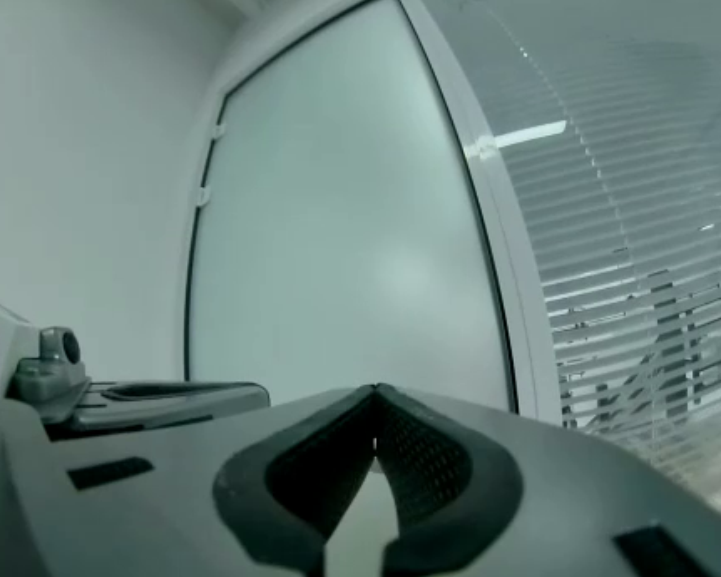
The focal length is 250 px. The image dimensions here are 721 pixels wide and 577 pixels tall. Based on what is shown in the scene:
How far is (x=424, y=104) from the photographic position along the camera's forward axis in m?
0.443

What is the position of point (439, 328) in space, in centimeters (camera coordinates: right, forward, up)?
(12.4, 39.1, -6.6)

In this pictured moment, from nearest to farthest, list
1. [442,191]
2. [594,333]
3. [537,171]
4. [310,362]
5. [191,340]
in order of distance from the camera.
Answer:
[594,333], [537,171], [442,191], [310,362], [191,340]

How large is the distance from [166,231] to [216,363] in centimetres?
69.0

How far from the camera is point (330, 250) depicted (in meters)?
0.516

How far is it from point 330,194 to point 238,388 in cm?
47.8

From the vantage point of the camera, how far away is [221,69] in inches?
43.03

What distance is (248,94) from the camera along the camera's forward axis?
34.11 inches

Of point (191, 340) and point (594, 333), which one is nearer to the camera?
point (594, 333)

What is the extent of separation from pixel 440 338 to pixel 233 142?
995 mm

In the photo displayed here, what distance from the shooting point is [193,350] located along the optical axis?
0.757m

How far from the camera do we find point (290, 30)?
2.524 feet

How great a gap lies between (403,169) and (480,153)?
15.3cm

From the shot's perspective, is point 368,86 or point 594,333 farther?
point 368,86

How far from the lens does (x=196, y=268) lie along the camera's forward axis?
80.9 centimetres

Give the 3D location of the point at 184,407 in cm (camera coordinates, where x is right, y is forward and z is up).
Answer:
(-8.5, 10.7, -5.9)

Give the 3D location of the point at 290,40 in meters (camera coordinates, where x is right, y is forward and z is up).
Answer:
(-0.322, 0.761, 1.031)

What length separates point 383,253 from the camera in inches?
17.88

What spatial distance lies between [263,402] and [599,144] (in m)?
0.536

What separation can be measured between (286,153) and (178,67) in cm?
128.0

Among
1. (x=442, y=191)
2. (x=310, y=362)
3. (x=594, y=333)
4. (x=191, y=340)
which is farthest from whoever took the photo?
(x=191, y=340)

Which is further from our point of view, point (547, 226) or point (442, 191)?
point (442, 191)

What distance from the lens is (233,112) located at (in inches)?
35.32
